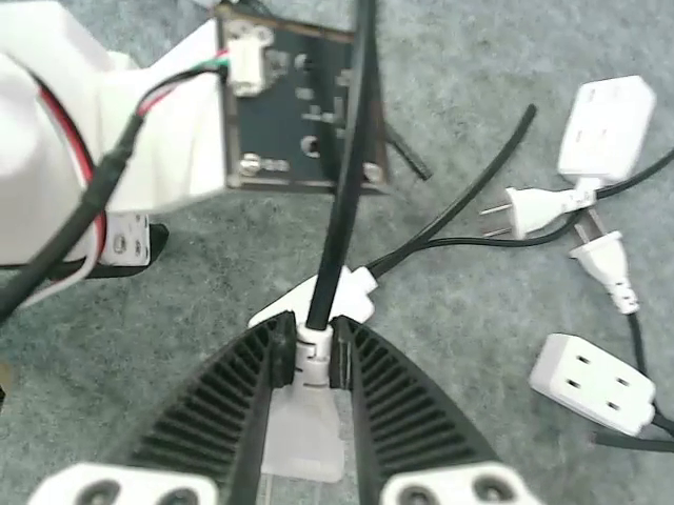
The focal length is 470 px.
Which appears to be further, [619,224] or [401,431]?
[619,224]

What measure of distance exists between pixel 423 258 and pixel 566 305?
7.6cm

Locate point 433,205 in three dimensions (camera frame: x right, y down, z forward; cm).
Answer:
(4.3, -2.4, 23.7)

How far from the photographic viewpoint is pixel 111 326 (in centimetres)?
21.3

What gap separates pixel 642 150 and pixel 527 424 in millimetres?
157

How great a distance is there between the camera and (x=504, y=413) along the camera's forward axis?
23.0 cm

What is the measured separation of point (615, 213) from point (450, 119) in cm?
10.0

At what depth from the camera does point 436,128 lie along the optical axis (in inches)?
9.53

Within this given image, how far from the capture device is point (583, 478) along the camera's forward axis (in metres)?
0.231

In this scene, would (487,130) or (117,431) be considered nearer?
(117,431)

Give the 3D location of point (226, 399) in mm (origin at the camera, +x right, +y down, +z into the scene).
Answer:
(-24, 29, 95)

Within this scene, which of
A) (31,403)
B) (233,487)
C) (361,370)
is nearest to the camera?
(233,487)

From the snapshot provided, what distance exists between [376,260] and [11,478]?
18.5 centimetres

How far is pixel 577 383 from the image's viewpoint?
21.6 cm

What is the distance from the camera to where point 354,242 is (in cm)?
23.0

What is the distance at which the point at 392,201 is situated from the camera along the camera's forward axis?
23.5 cm

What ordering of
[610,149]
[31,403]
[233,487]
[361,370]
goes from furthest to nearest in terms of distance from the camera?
[610,149] > [31,403] > [361,370] > [233,487]

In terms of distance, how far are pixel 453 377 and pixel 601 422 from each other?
0.225 feet

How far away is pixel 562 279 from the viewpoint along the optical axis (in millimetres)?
241

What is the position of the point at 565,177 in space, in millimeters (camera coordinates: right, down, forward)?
(113, -39, 247)

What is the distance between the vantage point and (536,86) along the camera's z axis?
252 millimetres

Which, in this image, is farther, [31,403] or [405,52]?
[405,52]
